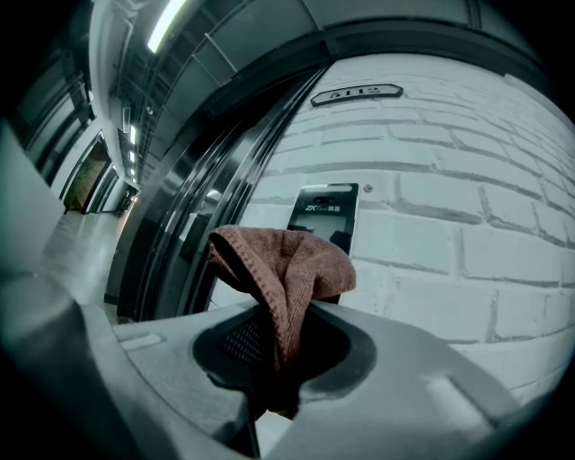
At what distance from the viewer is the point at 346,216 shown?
12.7 cm

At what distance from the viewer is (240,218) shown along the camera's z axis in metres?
0.233

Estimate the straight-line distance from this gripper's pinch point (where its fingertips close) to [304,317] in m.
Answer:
0.029

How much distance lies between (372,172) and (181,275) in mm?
335

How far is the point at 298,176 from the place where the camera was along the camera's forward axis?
216 mm

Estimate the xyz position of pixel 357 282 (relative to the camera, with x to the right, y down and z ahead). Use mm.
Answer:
(67, 52, 119)

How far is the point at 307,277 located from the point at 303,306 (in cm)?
2.1

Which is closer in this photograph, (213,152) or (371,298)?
(371,298)

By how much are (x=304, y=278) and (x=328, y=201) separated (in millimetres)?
87

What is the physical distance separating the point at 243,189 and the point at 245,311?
21.5 cm

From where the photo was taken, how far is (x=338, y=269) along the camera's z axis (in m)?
0.101

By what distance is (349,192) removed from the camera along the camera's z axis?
134 millimetres

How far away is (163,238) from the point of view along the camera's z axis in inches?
34.31

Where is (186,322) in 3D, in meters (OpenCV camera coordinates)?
(-0.052, 0.047, 0.052)

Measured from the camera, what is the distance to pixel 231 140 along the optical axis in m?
1.079

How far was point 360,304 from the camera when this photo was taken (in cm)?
11.0

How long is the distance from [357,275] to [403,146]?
202mm

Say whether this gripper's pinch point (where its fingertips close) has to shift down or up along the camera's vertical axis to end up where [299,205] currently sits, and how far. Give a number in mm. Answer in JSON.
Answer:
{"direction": "up", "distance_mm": 82}

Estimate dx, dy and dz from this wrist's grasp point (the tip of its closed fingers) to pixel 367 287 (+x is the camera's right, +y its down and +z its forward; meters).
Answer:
(0.083, 0.003, 0.006)

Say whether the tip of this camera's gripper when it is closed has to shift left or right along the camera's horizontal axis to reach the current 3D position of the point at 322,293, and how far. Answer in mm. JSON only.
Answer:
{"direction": "right", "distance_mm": 34}

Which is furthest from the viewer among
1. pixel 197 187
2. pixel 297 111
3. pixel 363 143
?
pixel 197 187

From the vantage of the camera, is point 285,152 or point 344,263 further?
point 285,152

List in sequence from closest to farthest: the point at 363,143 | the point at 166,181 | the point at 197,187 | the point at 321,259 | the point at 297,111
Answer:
the point at 321,259
the point at 363,143
the point at 297,111
the point at 197,187
the point at 166,181

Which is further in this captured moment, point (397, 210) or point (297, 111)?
point (297, 111)

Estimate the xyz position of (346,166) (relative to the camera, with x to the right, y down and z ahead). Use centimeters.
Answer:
(8.6, -9.3, 18.1)

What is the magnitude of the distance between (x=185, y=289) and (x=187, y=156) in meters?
2.290

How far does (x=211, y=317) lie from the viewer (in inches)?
2.46
